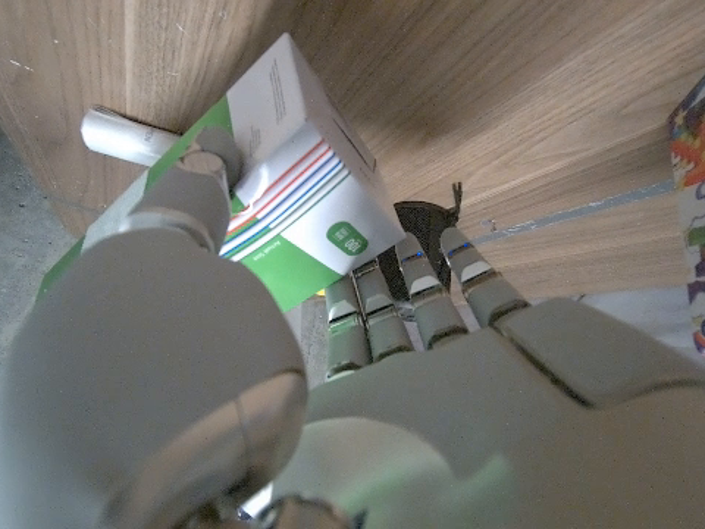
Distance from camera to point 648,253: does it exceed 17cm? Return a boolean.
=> true
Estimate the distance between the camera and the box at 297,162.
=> 10.4cm
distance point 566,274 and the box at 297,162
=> 46.6cm
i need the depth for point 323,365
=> 90.6cm
